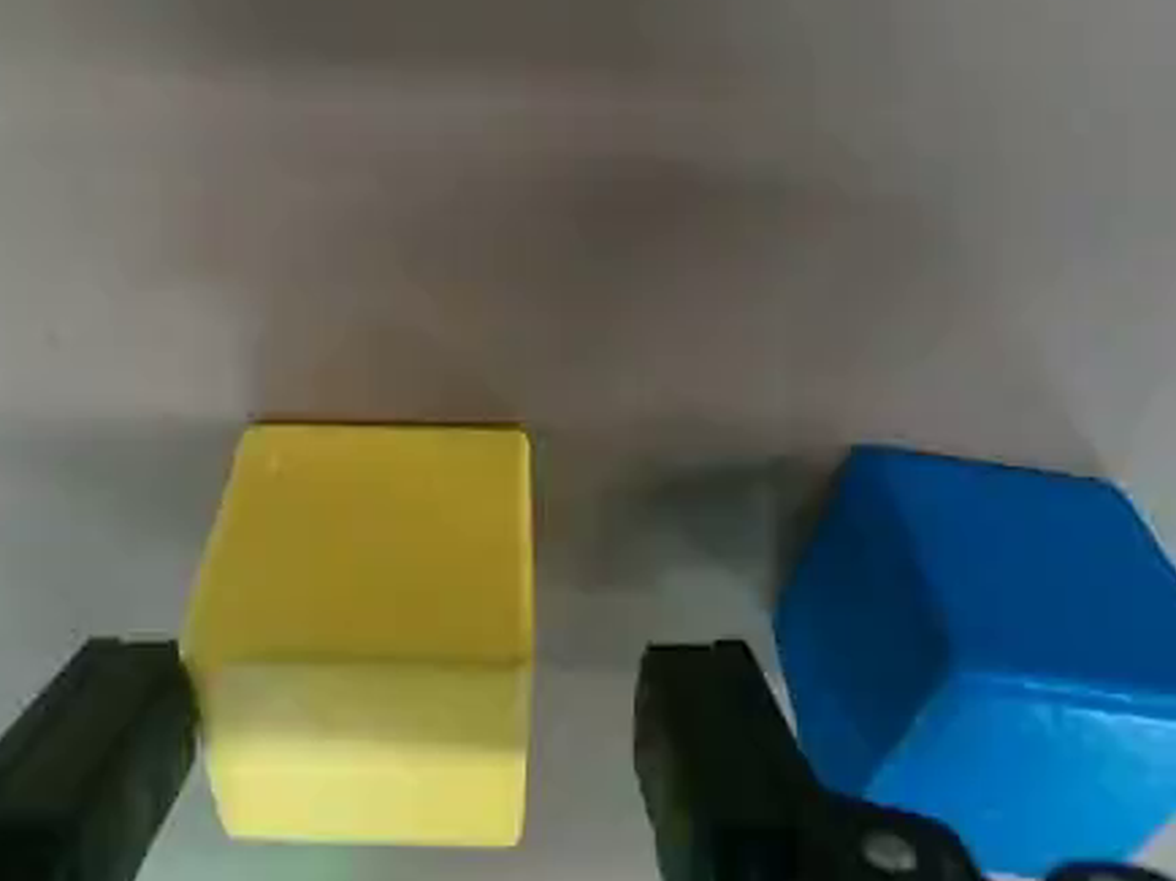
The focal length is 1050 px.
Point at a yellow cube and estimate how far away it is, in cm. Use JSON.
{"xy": [359, 638], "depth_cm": 13.9}
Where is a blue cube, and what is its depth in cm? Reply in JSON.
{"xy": [1009, 670], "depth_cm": 14.3}
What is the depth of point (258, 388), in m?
0.18
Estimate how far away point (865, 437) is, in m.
0.18
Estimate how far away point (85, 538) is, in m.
0.20
